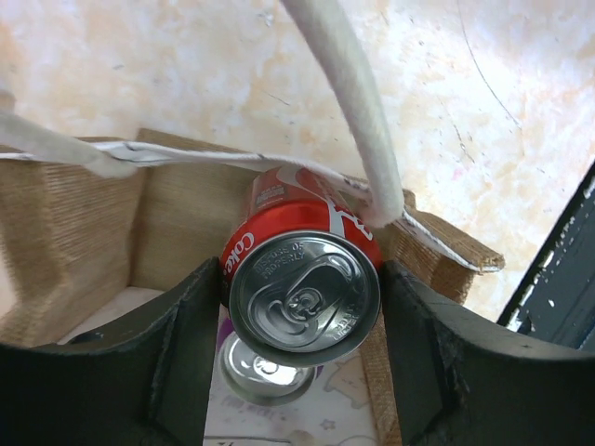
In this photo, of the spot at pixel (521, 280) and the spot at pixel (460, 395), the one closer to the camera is the spot at pixel (460, 395).
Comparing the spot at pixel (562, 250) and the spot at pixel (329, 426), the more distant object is the spot at pixel (562, 250).
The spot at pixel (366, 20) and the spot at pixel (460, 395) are 10.1 inches apart.
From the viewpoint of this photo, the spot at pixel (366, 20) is 10.1 inches away.
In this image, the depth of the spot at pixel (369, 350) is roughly 10.5 inches.
